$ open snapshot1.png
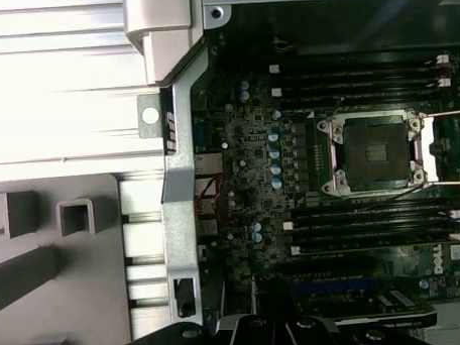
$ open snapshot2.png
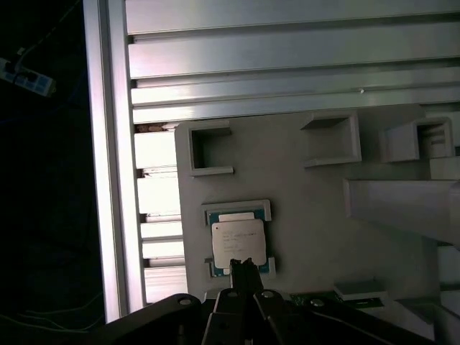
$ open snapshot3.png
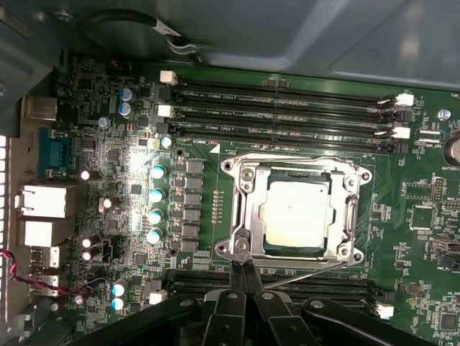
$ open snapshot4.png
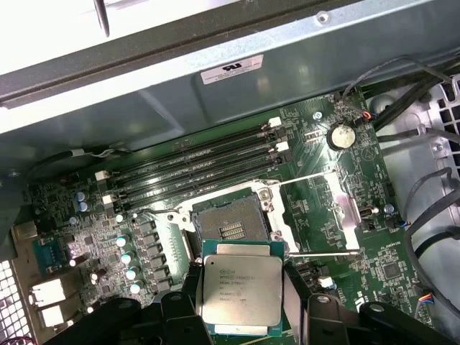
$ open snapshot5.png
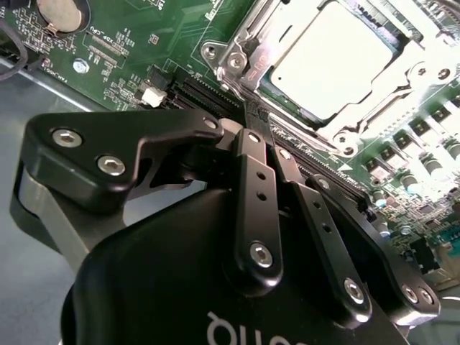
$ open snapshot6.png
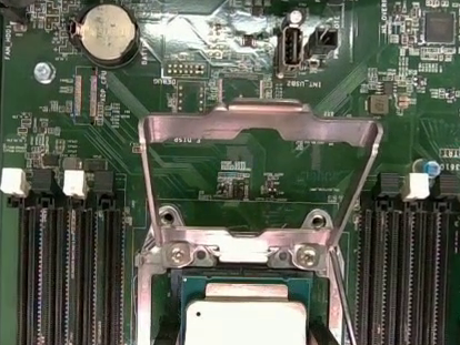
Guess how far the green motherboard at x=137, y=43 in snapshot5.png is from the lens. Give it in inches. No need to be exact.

around 6 in

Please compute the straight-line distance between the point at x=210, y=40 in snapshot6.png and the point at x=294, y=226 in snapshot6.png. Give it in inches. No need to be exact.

around 3 in

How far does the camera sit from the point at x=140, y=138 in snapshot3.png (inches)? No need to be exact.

around 7 in

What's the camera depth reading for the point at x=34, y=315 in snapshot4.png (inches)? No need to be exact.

around 9 in

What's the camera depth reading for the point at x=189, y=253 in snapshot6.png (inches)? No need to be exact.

around 6 in

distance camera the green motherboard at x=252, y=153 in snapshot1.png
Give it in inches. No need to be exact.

around 14 in

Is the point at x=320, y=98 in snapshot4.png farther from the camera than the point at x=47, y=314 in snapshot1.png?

no

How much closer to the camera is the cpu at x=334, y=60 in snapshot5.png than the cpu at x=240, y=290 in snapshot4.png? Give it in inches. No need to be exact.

1 in

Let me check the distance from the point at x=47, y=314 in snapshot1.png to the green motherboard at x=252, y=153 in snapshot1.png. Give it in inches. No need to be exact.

around 9 in

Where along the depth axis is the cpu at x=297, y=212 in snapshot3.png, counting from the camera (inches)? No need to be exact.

around 7 in

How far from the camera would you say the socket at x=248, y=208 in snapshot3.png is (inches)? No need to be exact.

around 7 in

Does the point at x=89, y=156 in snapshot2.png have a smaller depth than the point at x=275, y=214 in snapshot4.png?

no

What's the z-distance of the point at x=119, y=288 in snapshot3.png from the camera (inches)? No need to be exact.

around 7 in

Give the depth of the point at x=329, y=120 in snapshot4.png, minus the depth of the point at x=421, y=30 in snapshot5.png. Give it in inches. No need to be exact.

5 in

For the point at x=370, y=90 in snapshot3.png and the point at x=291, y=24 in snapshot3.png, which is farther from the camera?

the point at x=370, y=90 in snapshot3.png

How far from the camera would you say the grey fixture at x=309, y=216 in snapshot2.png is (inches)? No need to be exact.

around 10 in

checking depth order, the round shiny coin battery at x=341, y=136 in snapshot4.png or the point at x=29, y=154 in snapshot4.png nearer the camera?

the point at x=29, y=154 in snapshot4.png

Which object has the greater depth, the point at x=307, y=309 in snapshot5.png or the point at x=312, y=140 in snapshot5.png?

the point at x=312, y=140 in snapshot5.png

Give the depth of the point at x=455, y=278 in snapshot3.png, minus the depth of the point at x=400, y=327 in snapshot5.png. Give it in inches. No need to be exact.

5 in

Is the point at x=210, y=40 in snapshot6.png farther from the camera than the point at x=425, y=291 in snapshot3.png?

no

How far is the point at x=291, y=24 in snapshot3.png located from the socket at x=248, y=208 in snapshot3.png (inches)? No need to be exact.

around 4 in

